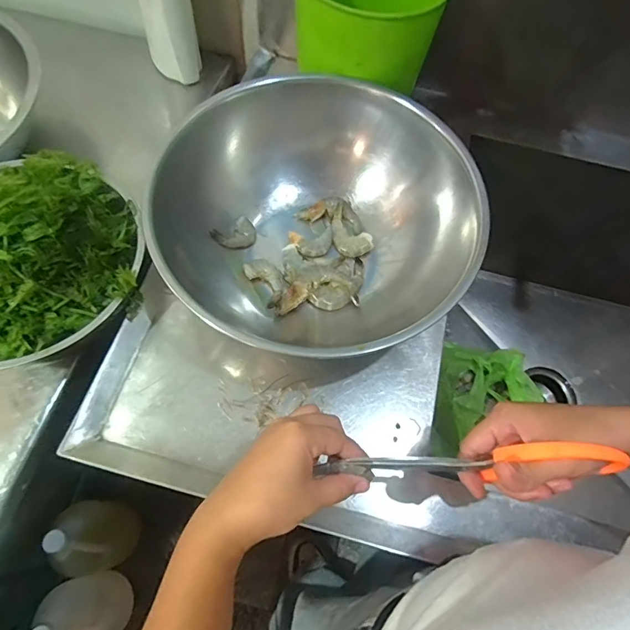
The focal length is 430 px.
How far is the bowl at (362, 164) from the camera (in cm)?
43.7
